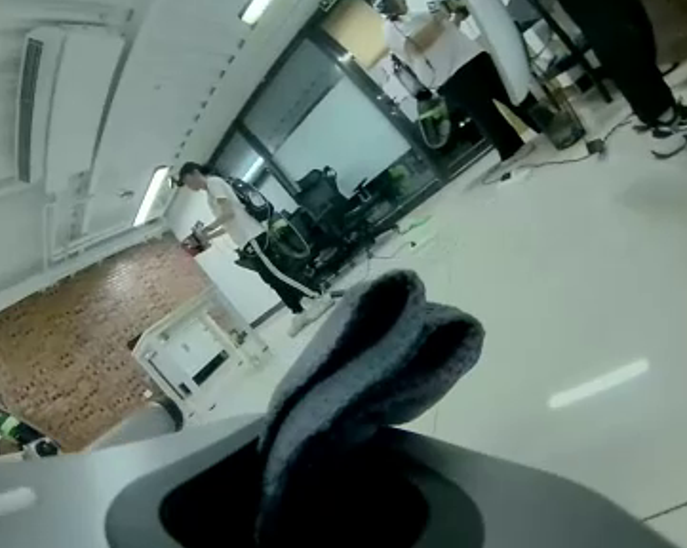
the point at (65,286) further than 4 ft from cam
yes
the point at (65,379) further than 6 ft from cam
yes
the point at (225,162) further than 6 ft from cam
yes
